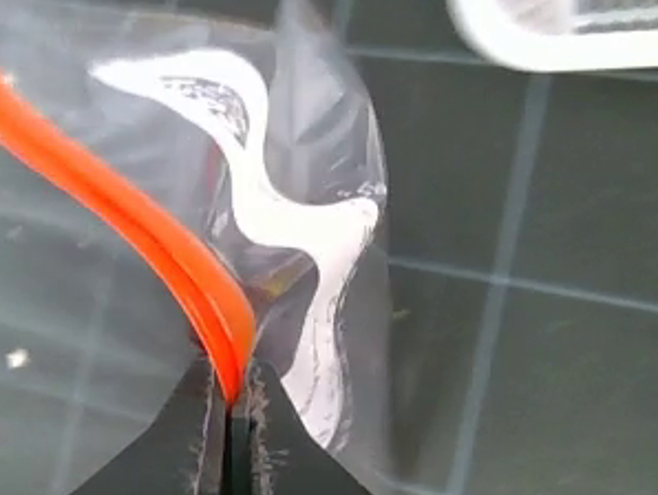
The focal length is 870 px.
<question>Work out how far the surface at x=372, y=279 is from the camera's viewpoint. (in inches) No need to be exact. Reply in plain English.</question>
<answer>The camera is separated from the surface at x=372, y=279 by 17 in.</answer>
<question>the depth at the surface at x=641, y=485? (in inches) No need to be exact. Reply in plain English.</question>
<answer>The camera is separated from the surface at x=641, y=485 by 16 in.</answer>
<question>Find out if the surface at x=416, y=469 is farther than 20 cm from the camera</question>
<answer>yep</answer>
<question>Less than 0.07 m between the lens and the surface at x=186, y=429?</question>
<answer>nope</answer>
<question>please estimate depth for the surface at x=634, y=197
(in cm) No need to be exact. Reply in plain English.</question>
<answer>From where the picture was taken, the surface at x=634, y=197 is about 42 cm away.</answer>
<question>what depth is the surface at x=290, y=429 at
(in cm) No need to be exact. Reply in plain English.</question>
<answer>The z-distance from the camera to the surface at x=290, y=429 is 11 cm.</answer>
